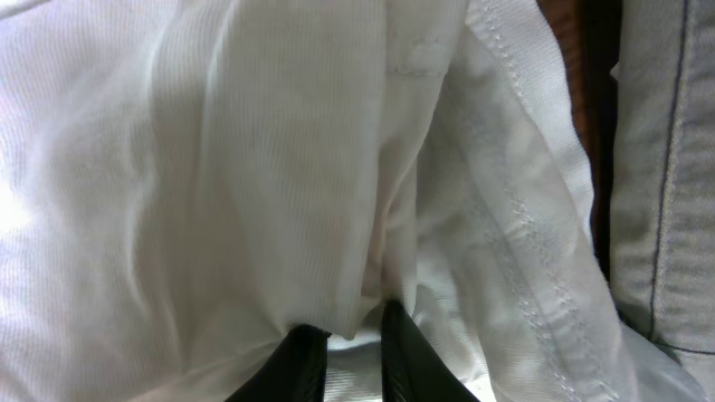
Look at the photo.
The horizontal offset in the image from the tool tip to the white cloth at <239, 199> is 26 mm to the left.
The sideways correction needed to align the end effector with the grey garment at <664, 151> is 65 mm to the right.
Relative to where the jaws point in the wrist view, the white cloth at <239, 199> is 37 mm up.
